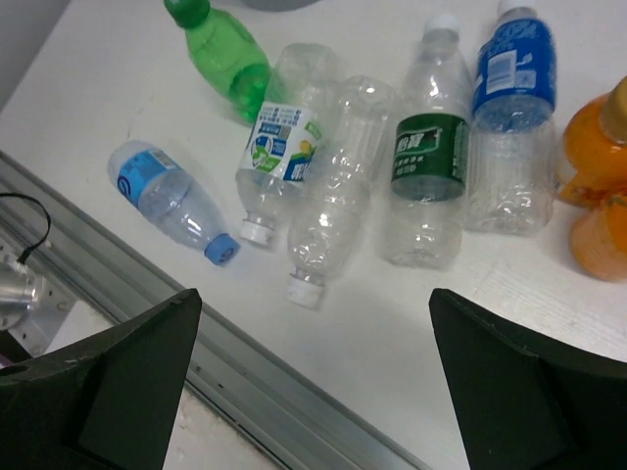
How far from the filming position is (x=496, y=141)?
335mm

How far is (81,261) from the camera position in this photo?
0.473 m

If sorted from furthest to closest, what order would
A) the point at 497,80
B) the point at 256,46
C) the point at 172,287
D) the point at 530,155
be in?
the point at 172,287, the point at 256,46, the point at 530,155, the point at 497,80

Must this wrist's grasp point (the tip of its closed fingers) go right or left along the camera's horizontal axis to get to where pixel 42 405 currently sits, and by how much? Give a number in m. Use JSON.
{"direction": "left", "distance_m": 0.045}

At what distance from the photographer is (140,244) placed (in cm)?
44.9

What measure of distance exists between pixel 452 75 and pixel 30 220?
21.73 inches

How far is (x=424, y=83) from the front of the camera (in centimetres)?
32.7

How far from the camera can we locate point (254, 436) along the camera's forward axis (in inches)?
14.08

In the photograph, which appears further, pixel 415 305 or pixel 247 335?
pixel 247 335

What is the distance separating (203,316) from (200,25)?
0.892 feet

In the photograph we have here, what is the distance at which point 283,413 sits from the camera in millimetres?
354

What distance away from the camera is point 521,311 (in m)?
0.312

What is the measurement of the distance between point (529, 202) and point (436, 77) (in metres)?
0.131

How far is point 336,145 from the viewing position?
1.166ft

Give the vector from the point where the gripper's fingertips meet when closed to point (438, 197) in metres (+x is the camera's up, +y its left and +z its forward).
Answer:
(0.056, -0.099, 0.163)

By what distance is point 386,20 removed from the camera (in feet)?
1.370

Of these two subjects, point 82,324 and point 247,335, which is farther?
point 82,324

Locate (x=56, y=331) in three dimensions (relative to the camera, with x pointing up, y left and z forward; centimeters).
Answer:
(-10.9, 30.4, 44.2)

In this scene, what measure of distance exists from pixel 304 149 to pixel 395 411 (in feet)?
0.792

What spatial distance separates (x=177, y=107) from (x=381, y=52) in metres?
0.256

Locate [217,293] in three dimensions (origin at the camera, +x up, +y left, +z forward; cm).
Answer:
(-5.8, 10.5, 40.3)

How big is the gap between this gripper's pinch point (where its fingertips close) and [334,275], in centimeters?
22.0

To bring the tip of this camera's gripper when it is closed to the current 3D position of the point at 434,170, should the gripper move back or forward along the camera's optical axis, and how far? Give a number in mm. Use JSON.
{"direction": "forward", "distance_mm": 149}

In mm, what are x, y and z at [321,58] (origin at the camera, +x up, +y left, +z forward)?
(169, -3, 362)

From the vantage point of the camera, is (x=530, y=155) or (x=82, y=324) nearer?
(x=530, y=155)

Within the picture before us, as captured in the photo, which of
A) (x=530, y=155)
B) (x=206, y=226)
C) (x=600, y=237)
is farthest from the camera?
(x=206, y=226)

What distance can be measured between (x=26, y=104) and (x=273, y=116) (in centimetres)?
46.9
